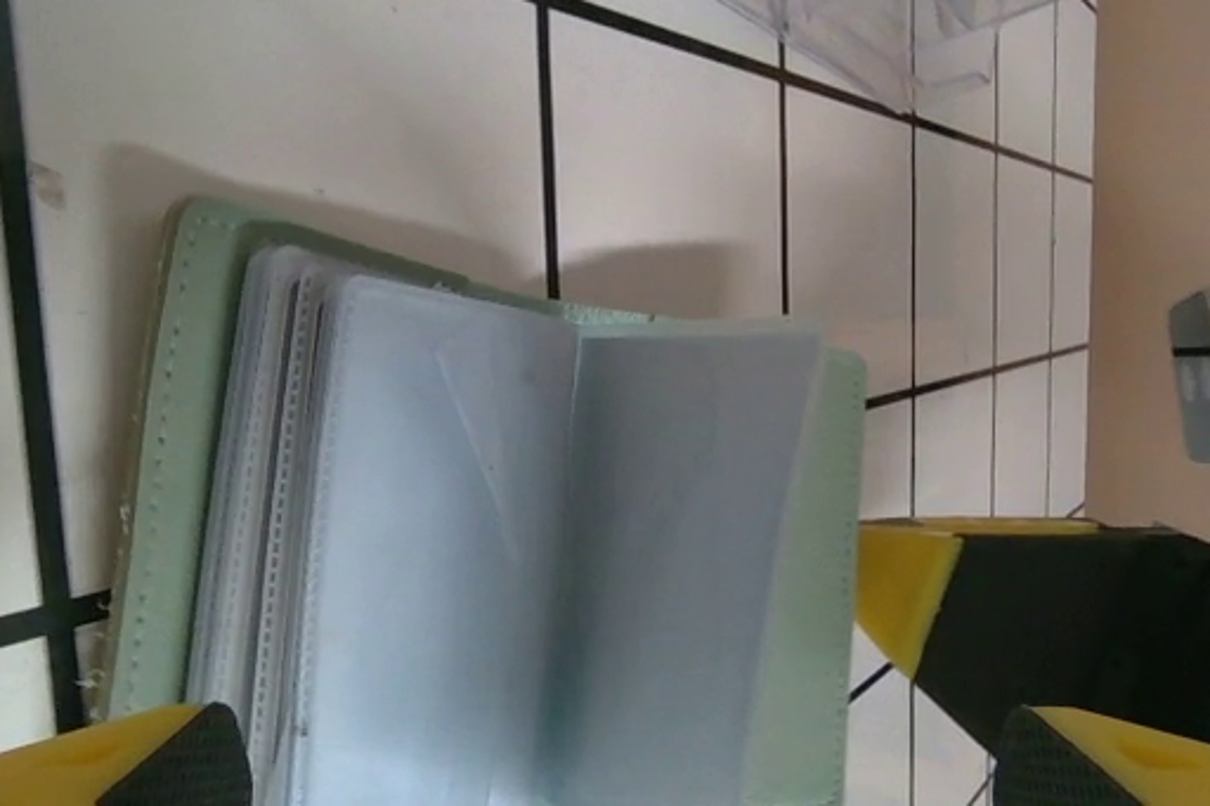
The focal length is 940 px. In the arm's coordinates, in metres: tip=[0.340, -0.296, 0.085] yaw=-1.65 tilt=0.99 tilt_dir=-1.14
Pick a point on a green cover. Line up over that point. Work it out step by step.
Green cover: at (216, 237)
Where the gripper would land: (257, 640)
Offset right in the image ~ 0.000 m
Offset up in the image ~ 0.058 m
Image right, in the arm's axes = (cos(yaw), sin(yaw)) = (cos(-1.65), sin(-1.65)) = (-0.079, -0.997)
Image up, in the arm's axes = (-sin(yaw), cos(yaw)) = (0.997, -0.079)
Move = offset right * image right + offset up * image up = 0.000 * (-0.079, -0.997) + 0.058 * (0.997, -0.079) = (0.058, -0.005) m
New position = tip + move = (0.340, -0.296) + (0.058, -0.005) = (0.398, -0.301) m
Length of the move = sqrt(0.058**2 + (-0.005)**2) = 0.058 m
Lined up already (within 0.02 m)? 0.058 >= 0.02, so no
